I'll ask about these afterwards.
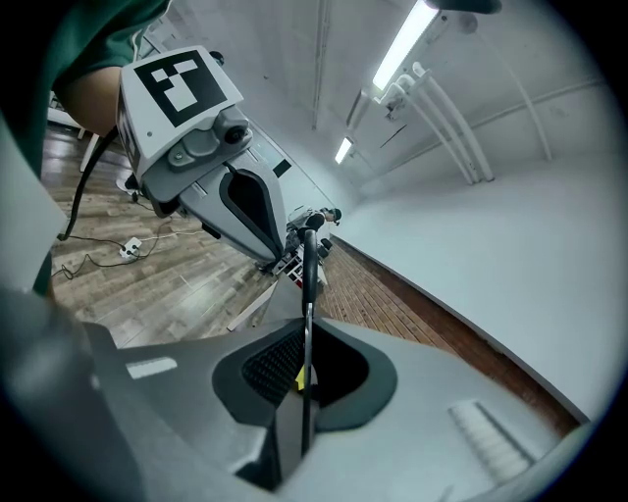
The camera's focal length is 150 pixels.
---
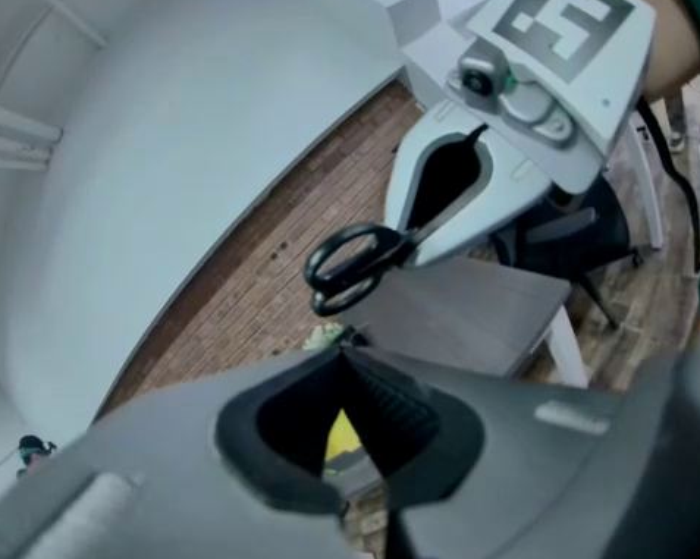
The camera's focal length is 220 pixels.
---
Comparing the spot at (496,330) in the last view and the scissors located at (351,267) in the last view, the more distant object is the spot at (496,330) in the last view.
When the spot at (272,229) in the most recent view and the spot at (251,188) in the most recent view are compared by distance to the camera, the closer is the spot at (251,188) in the most recent view.
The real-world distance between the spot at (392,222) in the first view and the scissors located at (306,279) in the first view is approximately 2.24 meters.
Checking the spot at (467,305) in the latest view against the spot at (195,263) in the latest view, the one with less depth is the spot at (467,305) in the latest view.
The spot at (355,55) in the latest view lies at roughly 0.73 meters from the camera.
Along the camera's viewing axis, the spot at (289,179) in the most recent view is 0.96 meters out.
